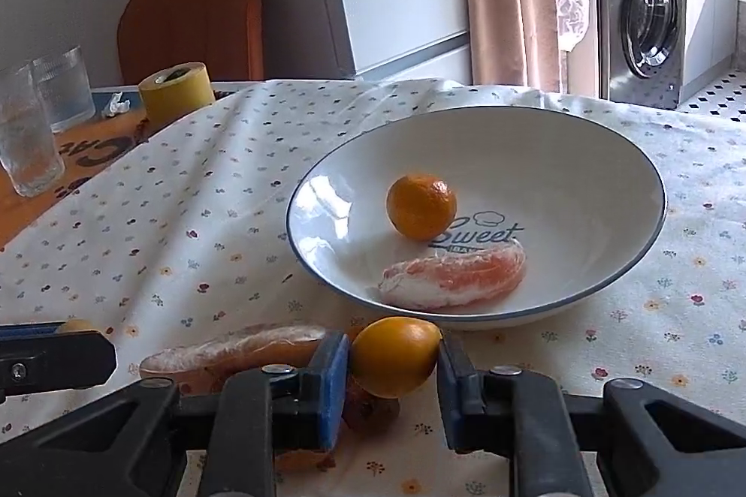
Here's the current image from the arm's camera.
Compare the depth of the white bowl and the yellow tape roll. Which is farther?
The yellow tape roll.
